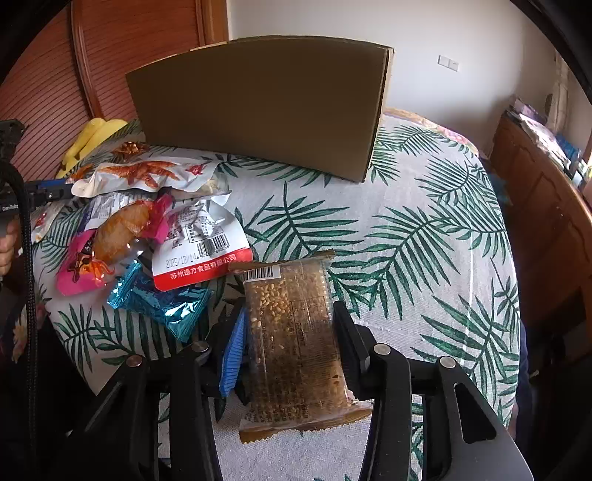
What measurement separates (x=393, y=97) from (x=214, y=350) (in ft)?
6.90

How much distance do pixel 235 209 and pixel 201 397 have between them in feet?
0.48

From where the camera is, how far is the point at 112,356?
0.10 meters

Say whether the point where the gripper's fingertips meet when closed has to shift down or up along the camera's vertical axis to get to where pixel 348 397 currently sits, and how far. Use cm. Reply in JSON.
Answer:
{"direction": "down", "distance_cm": 2.8}

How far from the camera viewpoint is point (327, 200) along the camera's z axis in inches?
7.20

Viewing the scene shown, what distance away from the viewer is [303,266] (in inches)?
4.49

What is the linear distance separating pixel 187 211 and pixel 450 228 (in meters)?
0.21

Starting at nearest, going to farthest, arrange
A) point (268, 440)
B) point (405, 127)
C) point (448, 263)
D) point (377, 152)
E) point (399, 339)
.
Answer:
point (268, 440), point (399, 339), point (448, 263), point (377, 152), point (405, 127)

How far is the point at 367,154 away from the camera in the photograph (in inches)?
6.67

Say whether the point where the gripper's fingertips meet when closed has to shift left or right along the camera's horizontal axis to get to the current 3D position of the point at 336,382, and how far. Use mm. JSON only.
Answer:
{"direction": "right", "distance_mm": 18}

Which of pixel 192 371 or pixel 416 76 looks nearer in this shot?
pixel 192 371

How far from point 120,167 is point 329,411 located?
0.27m

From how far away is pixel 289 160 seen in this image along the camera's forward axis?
20.7 cm

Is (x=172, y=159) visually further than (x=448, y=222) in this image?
Yes

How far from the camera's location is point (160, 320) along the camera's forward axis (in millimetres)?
110

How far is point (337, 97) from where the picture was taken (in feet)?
0.46

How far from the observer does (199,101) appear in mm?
182

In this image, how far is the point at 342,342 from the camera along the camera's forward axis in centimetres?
8.9

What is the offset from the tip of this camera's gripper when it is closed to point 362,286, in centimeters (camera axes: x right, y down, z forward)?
(4.4, -1.1, 0.7)

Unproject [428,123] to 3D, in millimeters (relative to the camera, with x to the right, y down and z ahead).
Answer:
(747, -660, 932)

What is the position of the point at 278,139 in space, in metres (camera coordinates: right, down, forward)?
(-0.010, -0.097, 0.193)

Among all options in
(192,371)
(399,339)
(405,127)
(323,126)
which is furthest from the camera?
(405,127)

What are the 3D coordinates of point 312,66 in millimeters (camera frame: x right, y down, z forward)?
(16, -127, 126)

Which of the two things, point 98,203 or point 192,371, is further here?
point 98,203

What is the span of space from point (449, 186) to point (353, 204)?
0.421 feet

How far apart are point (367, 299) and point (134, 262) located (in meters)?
0.15

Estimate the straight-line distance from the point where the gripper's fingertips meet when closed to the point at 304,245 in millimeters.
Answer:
46
